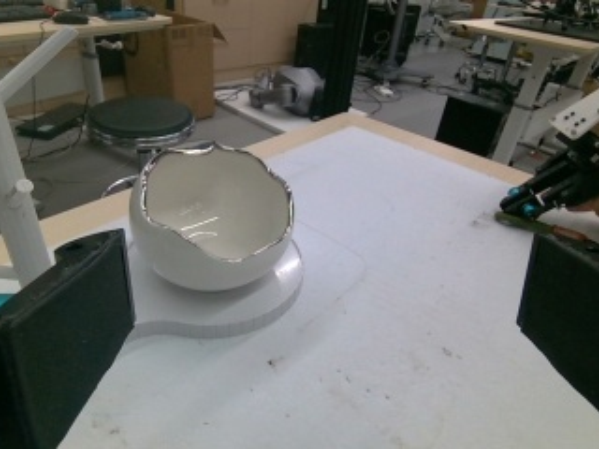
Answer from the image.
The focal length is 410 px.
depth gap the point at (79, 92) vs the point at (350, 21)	17.6 in.
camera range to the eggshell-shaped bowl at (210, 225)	14.5 in.
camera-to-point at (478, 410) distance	11.5 in.
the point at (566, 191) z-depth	19.6 in.
